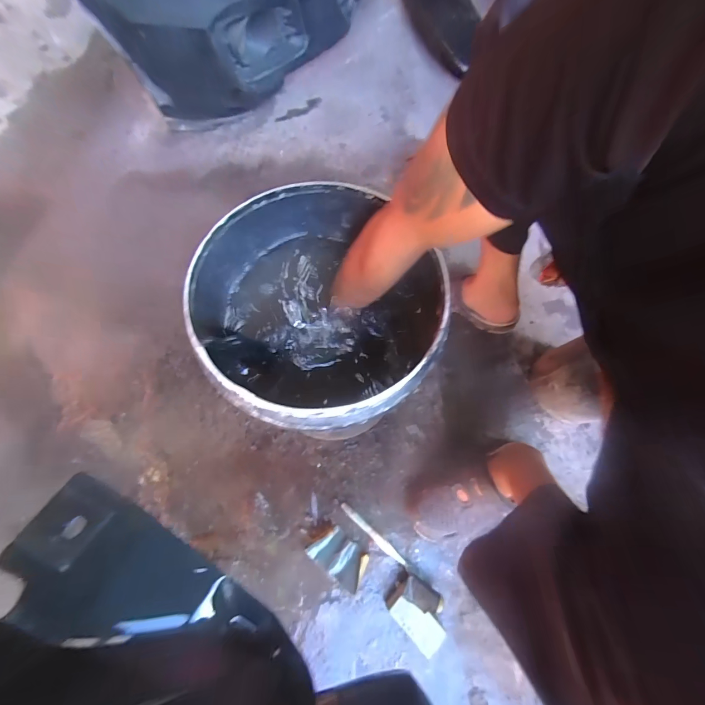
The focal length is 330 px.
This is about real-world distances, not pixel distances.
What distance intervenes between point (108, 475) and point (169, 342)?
297 millimetres

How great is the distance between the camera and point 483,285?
2.057 ft

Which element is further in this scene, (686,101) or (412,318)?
(412,318)

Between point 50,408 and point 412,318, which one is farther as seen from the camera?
point 50,408

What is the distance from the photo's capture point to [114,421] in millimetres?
698

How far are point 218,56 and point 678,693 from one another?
1.206 m

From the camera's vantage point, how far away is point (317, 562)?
591 millimetres

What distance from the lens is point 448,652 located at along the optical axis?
1.851ft

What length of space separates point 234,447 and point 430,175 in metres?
0.602

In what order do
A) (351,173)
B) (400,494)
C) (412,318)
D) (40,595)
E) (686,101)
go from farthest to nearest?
1. (351,173)
2. (400,494)
3. (412,318)
4. (40,595)
5. (686,101)

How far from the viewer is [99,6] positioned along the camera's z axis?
0.631 meters

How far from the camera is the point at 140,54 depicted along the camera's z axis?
72.8 cm

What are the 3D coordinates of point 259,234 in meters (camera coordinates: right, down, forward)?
(-0.132, -0.167, 0.471)

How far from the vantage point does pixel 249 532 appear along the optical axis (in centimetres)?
60.3

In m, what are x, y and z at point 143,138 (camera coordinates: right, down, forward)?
(-0.629, -0.642, 1.001)

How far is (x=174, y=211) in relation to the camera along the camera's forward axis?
822 mm

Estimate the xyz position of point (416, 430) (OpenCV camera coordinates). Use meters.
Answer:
(0.130, 0.159, 0.679)

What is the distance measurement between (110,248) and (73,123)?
654 mm

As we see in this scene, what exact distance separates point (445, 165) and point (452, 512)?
55.3 cm

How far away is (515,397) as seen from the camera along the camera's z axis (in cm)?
71.2

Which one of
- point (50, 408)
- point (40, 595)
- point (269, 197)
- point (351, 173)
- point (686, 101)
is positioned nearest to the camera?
point (686, 101)

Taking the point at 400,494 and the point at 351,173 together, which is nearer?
the point at 400,494

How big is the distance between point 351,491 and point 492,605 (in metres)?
0.310
